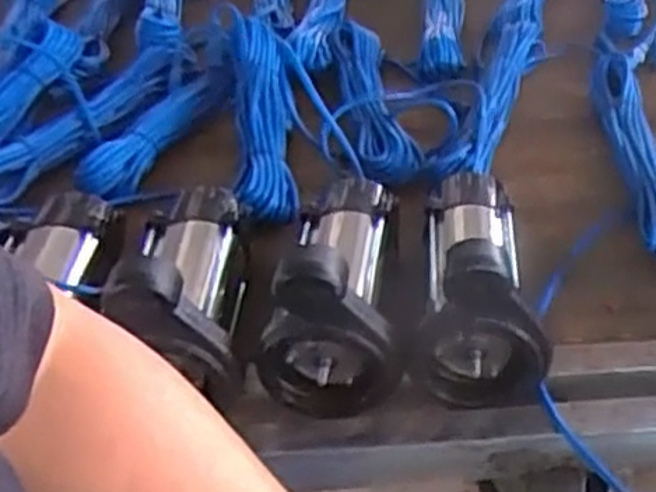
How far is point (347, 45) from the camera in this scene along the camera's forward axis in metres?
1.190

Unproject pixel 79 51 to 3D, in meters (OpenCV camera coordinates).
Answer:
(-0.341, -0.275, 1.330)

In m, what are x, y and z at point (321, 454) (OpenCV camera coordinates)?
(-0.003, 0.175, 0.772)

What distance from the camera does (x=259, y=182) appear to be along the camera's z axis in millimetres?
998

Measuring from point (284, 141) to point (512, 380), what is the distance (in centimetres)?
45.4

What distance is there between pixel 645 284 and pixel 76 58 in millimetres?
842

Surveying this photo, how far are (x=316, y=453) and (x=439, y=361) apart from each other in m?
0.128

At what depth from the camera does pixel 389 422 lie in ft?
2.522

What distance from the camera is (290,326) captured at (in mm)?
742

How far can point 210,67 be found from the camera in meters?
1.168

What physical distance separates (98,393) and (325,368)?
0.347 metres

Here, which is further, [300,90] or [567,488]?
[300,90]

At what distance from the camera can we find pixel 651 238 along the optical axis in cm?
84.4

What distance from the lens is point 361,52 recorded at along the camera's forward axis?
3.824 feet

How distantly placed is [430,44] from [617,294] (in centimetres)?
47.5

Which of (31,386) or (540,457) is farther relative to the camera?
(540,457)

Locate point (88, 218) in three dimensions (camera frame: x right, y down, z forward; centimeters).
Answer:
(-22.3, -2.7, 91.1)

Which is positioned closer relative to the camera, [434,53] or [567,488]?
[567,488]

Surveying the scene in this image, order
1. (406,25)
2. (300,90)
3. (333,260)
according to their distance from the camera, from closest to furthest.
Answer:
(333,260), (300,90), (406,25)

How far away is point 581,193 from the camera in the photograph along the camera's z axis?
96.4 centimetres

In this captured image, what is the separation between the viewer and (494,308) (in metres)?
0.706

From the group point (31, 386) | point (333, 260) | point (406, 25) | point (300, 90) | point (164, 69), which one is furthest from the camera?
point (406, 25)

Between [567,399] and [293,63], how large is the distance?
527 millimetres
